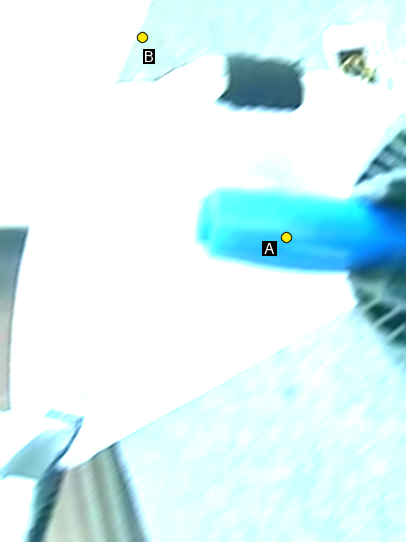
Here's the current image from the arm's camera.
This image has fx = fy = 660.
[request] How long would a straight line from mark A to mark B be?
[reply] 50.1 cm
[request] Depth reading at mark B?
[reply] 57.2 cm
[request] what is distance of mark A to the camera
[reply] 11.8 cm
